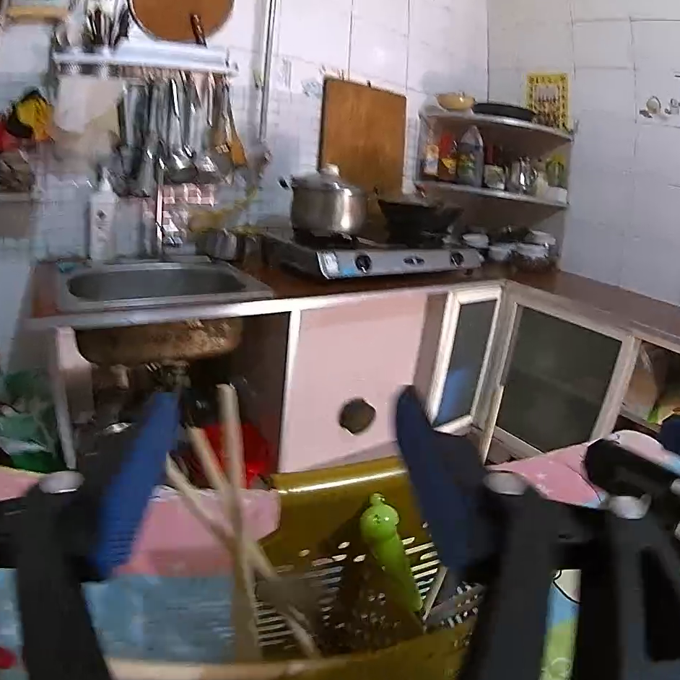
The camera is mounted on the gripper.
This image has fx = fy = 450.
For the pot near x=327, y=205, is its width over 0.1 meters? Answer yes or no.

yes

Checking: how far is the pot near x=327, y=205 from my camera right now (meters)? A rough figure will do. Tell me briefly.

Looks like 1.3 meters.

